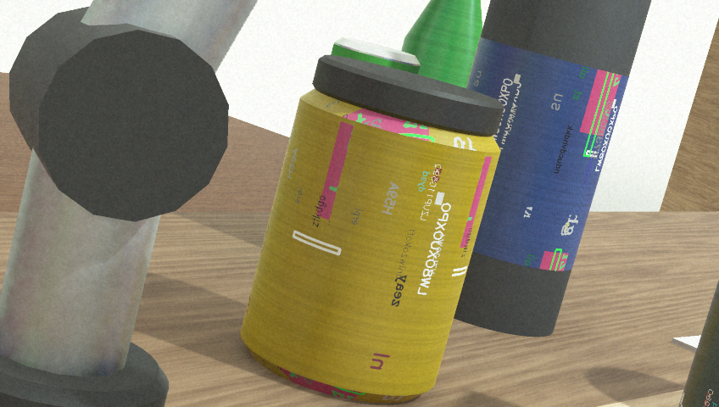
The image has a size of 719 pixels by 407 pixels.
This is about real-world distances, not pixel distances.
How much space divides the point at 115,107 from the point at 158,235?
1.262 ft

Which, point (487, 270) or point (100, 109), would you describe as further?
point (487, 270)

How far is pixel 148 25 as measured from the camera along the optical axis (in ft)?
1.174

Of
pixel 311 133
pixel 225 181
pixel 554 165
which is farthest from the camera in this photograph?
pixel 225 181

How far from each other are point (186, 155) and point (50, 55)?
1.84 inches

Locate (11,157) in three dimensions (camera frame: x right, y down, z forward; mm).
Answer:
(-1119, -149, 4090)

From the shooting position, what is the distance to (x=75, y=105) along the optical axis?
0.345 meters

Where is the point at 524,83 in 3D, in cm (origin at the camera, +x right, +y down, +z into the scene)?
(9.0, -6.5, 69.4)

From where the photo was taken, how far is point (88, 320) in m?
0.372

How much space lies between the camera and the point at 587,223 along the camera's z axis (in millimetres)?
1244

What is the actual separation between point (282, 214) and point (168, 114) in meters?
0.182

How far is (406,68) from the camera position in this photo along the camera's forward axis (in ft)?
2.423

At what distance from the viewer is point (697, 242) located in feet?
4.342

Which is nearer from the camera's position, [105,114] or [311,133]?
[105,114]

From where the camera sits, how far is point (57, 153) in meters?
0.347

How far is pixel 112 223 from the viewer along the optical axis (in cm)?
36.7

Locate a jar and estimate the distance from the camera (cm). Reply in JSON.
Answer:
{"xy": [371, 231], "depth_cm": 51.2}
